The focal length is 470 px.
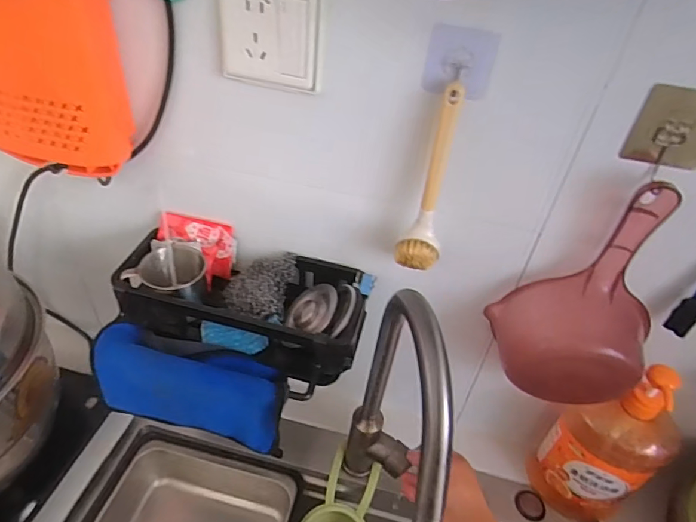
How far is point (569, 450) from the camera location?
58.4cm

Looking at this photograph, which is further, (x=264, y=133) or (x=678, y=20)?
(x=264, y=133)

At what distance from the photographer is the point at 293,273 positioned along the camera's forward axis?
575 millimetres

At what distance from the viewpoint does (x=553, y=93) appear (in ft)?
1.36

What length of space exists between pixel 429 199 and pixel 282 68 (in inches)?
7.27

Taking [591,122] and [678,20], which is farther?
[591,122]

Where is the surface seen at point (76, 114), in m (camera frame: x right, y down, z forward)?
(-0.258, -0.139, 0.446)

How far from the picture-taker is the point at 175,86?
473mm

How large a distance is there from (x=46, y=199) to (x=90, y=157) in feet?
0.86

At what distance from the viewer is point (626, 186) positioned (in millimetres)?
430

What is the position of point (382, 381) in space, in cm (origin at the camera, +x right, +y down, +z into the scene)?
(3.9, 13.7, 53.4)

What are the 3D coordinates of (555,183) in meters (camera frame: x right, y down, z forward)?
(0.199, -0.075, 0.451)

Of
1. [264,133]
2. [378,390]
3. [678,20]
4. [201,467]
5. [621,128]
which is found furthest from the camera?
[201,467]

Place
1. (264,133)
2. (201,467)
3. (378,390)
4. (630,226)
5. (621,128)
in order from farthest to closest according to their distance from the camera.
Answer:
(201,467)
(378,390)
(264,133)
(630,226)
(621,128)

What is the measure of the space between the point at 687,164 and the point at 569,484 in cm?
42.5

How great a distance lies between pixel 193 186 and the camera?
55.2 centimetres

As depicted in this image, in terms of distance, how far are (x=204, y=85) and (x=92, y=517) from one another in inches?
21.61

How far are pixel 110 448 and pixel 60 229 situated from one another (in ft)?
1.07

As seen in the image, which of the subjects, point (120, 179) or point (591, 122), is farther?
point (120, 179)

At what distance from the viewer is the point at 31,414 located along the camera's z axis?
53.7 cm

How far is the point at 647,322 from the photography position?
503 mm

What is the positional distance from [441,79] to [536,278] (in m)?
0.24

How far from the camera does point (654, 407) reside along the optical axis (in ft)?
1.70
